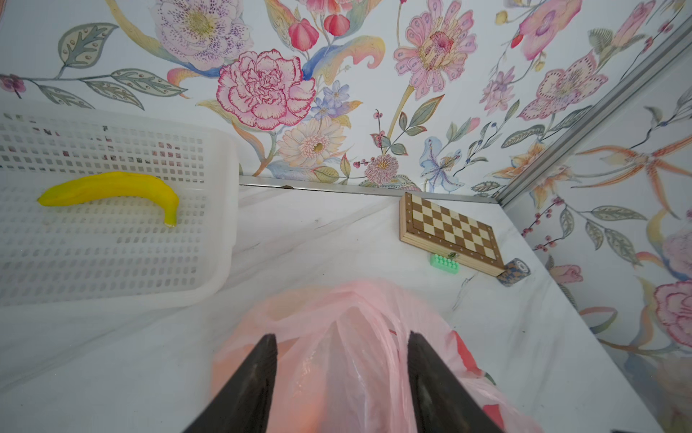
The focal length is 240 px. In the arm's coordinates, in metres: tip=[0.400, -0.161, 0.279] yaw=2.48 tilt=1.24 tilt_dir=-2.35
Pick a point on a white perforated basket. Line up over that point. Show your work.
White perforated basket: at (97, 256)
Spot straight below the gripper: (266, 416)
Error right in the image ≈ -0.246 m
Error up in the image ≈ 0.145 m
Image right, in the arm's axes = (cos(yaw), sin(yaw)) = (cos(2.48), sin(2.48)) = (-0.789, 0.614)
Image up, in the arm's axes = (-sin(yaw), cos(yaw)) = (-0.614, -0.789)
Move = error right × image right + error up × image up = -0.246 × (-0.789, 0.614) + 0.145 × (-0.614, -0.789) = (0.105, -0.265) m
New position = tip + move = (0.400, -0.161) + (0.105, -0.265) = (0.505, -0.426) m
Length of the move = √(0.105² + (-0.265)²) = 0.285 m
Lined up before moving (within 0.02 m)? 0.285 ≥ 0.02, so no
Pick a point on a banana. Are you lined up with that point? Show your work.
Banana: at (114, 184)
Spot straight below the gripper: (266, 416)
Error right in the image ≈ -0.269 m
Error up in the image ≈ 0.237 m
Image right, in the arm's axes = (cos(yaw), sin(yaw)) = (cos(2.48), sin(2.48)) = (-0.789, 0.614)
Image up, in the arm's axes = (-sin(yaw), cos(yaw)) = (-0.614, -0.789)
Move = error right × image right + error up × image up = -0.269 × (-0.789, 0.614) + 0.237 × (-0.614, -0.789) = (0.067, -0.352) m
New position = tip + move = (0.400, -0.161) + (0.067, -0.352) = (0.467, -0.513) m
Length of the move = √(0.067² + (-0.352)²) = 0.358 m
Lined up (within 0.02 m)? 0.358 ≥ 0.02, so no
